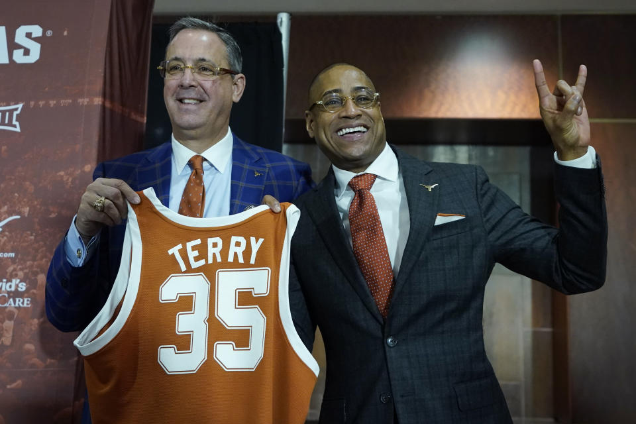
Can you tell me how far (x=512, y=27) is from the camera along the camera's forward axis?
3.95 meters

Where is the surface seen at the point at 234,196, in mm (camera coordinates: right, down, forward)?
(-239, -45, 1686)

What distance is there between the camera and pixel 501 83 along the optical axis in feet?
12.8

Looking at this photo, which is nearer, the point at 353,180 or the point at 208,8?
the point at 353,180

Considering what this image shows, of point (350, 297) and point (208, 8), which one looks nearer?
point (350, 297)

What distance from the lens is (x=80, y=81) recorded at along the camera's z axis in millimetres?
1780

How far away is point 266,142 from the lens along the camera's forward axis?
3412 mm

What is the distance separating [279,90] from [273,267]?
227cm

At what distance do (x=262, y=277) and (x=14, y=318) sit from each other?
785 millimetres

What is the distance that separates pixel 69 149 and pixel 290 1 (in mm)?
2553

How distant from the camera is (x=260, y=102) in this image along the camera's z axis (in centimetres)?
351

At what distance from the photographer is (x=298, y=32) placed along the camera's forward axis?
4.06 meters

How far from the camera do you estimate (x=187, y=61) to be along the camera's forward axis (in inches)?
65.7

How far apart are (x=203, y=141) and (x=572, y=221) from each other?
1.03 metres

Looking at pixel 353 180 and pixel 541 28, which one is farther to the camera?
pixel 541 28

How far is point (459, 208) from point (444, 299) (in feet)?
0.84

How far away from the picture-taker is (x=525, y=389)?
416 cm

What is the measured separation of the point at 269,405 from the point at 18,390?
79cm

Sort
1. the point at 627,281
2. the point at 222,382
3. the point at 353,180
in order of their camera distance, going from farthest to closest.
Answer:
1. the point at 627,281
2. the point at 353,180
3. the point at 222,382

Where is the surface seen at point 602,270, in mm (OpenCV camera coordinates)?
(694, 143, 1427)

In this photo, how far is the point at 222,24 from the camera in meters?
3.98

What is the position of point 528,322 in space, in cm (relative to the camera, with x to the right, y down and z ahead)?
(151, 79, 420)

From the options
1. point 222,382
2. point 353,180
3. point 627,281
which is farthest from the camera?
point 627,281
